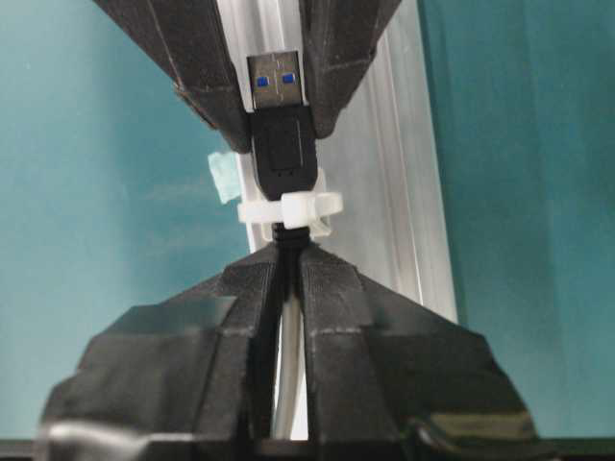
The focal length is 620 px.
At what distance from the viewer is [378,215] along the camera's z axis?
199mm

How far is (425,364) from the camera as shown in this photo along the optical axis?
7.8 centimetres

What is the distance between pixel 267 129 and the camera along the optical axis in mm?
152

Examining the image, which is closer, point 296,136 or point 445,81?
point 296,136

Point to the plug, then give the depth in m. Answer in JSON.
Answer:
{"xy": [281, 144], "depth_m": 0.153}

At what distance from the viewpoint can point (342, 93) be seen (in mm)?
120

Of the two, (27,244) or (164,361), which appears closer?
(164,361)

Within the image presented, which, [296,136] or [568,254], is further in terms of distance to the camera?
[568,254]

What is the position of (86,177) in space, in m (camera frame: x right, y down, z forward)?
(-0.071, -0.021, 0.205)

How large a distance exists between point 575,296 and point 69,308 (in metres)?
0.17

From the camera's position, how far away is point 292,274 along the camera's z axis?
0.512 feet

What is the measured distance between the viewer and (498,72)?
21.0 centimetres

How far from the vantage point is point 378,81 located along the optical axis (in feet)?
0.63

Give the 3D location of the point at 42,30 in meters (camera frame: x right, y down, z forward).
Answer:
(-0.084, -0.067, 0.200)

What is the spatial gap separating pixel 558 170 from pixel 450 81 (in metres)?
0.05

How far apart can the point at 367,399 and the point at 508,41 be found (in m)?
0.17

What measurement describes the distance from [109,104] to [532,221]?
0.15 m

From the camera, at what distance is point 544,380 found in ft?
0.72
